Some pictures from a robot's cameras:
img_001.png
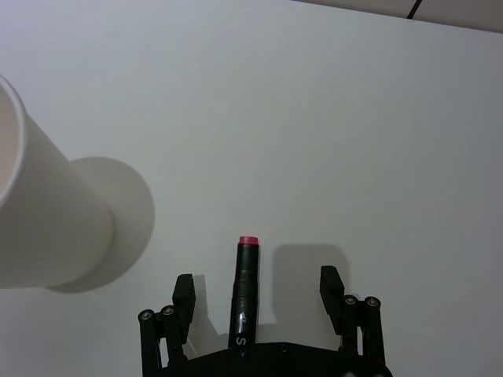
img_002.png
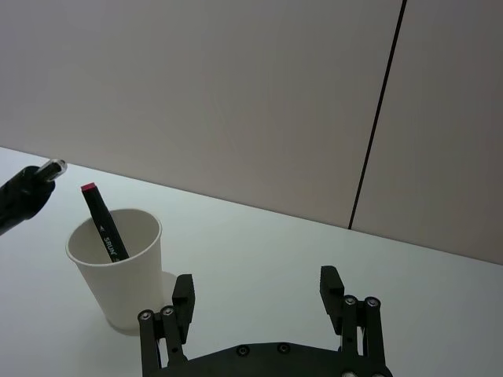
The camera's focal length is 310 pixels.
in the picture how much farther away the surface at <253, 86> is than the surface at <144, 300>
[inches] about 4.4 in
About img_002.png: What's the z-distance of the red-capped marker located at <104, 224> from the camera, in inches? about 12.6 in
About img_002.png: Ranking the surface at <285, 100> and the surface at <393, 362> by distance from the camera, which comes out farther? the surface at <285, 100>
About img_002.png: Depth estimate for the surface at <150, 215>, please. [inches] about 13.2 in
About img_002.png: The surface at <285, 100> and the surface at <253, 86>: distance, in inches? about 2.0 in
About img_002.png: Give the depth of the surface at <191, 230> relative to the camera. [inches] about 19.3 in
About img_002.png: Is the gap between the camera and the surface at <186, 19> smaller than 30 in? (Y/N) Y
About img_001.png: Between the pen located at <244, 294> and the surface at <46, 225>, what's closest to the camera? the surface at <46, 225>
